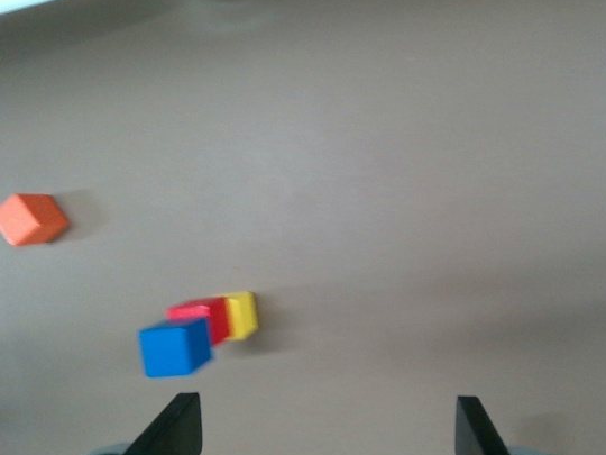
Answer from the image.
- the yellow cube ahead of fingertips along the gripper's pointing direction: 36 centimeters
- lateral correction for the red block at [208, 308]: Left
- the blue block at [175, 347] depth along approach from the jaw tips: 25 centimeters
- the red block at [208, 308] ahead of fingertips along the gripper's pointing direction: 30 centimeters
